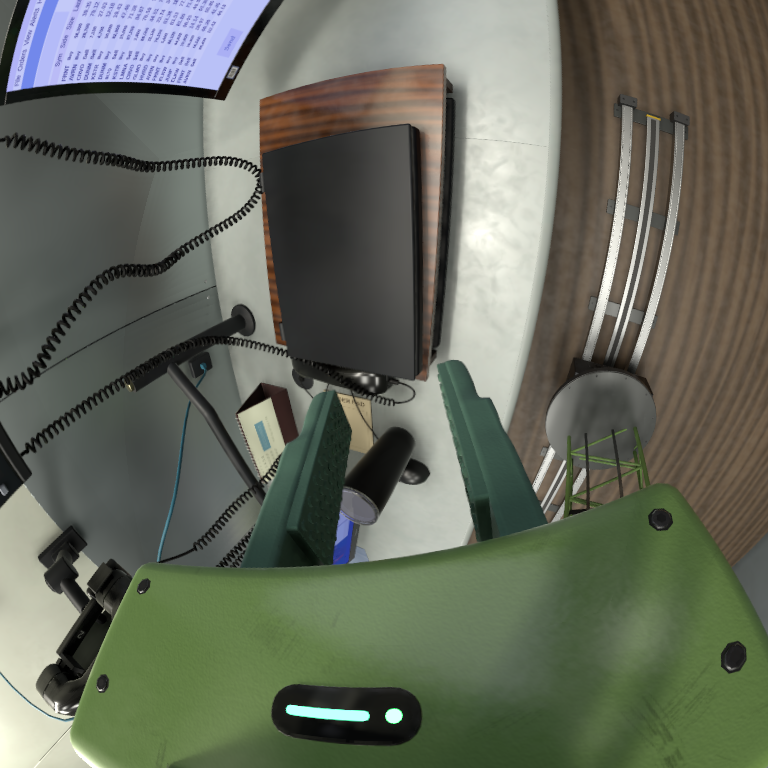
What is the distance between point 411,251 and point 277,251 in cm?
20.9

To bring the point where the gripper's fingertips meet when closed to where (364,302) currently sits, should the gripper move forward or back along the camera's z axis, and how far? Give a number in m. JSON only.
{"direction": "forward", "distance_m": 0.280}

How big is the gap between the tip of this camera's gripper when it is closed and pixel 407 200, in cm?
28.1

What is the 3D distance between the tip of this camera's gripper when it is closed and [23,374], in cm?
29.6

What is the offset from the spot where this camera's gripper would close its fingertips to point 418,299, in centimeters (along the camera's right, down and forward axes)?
(4.0, -10.7, 26.1)

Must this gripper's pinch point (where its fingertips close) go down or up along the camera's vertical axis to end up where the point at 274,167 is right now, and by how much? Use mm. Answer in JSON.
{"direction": "up", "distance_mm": 301}

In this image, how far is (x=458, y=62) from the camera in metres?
0.29

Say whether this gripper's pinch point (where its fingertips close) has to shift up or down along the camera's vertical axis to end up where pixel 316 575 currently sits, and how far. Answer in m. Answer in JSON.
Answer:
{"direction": "down", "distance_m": 0.029}

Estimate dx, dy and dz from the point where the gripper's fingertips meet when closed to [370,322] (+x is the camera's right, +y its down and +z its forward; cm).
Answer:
(-2.1, -8.3, 29.1)

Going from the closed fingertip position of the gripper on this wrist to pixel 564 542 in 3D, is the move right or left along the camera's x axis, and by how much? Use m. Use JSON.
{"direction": "right", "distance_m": 0.022}

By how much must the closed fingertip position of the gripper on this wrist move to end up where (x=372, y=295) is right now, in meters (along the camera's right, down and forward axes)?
(-0.018, -0.114, 0.270)

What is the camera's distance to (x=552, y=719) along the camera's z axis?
0.02m

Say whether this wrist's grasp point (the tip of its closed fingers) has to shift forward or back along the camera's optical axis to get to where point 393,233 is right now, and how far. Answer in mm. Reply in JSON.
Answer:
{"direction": "forward", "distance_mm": 216}

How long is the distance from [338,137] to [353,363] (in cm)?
31.4

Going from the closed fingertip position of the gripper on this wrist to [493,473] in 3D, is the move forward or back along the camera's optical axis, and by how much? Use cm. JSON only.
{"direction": "back", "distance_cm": 7.6}

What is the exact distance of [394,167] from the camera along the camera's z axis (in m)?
0.32

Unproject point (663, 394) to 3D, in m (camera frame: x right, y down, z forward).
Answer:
(1.308, 0.049, 1.170)

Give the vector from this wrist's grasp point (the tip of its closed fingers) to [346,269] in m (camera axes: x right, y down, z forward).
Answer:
(-0.052, -0.150, 0.267)

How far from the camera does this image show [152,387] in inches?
23.77

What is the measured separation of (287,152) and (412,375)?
0.35 m
